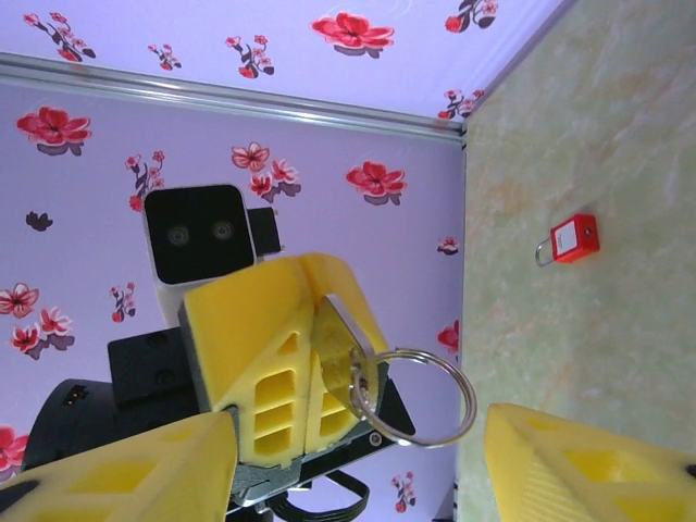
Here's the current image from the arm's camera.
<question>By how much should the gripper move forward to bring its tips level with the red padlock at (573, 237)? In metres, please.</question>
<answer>0.326 metres</answer>
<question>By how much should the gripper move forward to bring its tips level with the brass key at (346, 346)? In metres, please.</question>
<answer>0.012 metres</answer>
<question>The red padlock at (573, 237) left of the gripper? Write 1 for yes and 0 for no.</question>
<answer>0</answer>
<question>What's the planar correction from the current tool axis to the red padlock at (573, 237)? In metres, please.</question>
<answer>right by 0.222 metres, then down by 0.083 metres</answer>
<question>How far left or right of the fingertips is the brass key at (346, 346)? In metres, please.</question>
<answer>left by 0.003 metres</answer>
